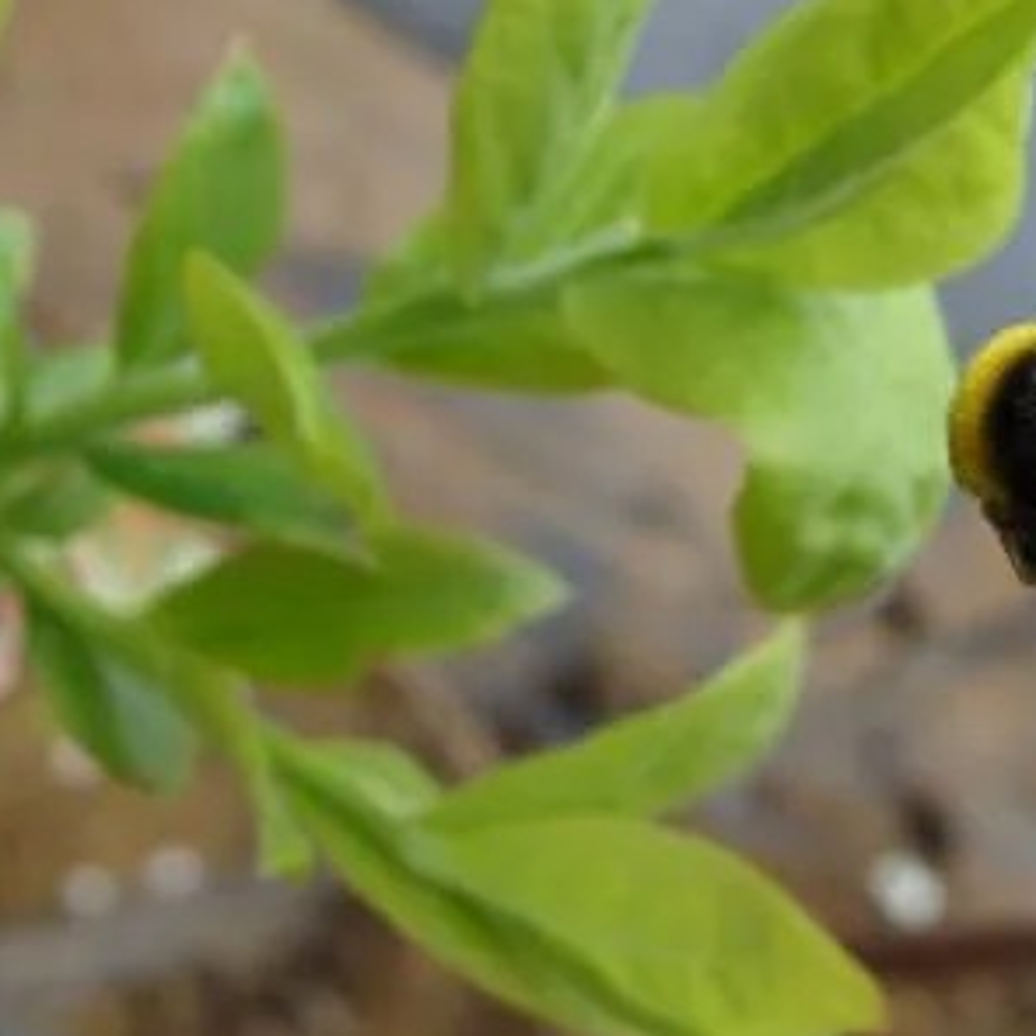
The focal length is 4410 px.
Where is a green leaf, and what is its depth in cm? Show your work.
Location: (579, 918)
Edge pixels: (278, 785), (866, 1023)
Size in the image = sqrt((866 - 278)^2 + (1023 - 785)^2) = 634 px
Real size: about 2.5 cm
Distance from the camera = focal length * real size / size in the image = 4410 * 2.5 / 634 = 17.4 cm
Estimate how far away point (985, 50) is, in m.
0.163
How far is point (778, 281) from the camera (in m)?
0.173
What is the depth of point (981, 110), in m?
0.165
